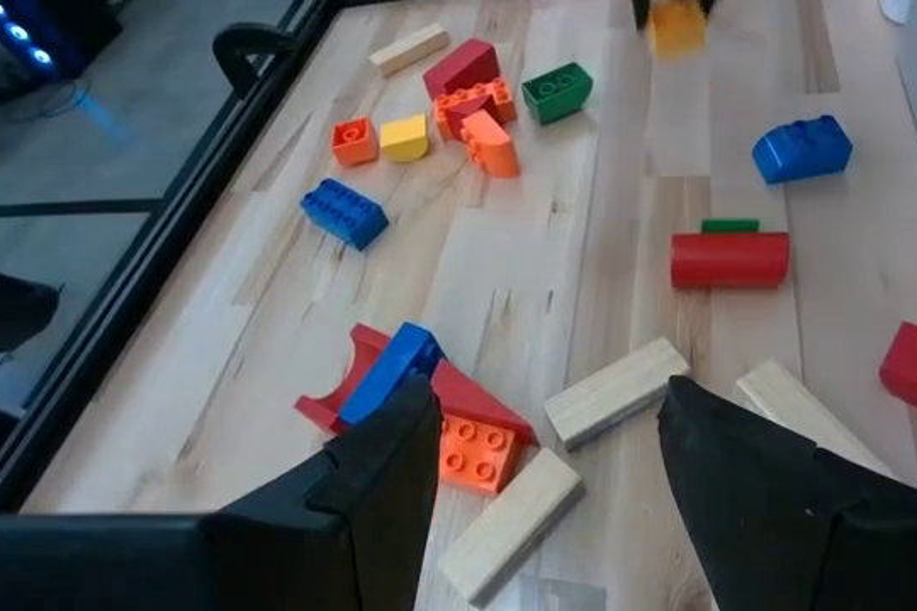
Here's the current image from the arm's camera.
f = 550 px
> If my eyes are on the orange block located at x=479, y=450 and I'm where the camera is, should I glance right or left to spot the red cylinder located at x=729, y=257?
right
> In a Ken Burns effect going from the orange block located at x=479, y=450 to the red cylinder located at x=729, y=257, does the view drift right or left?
right
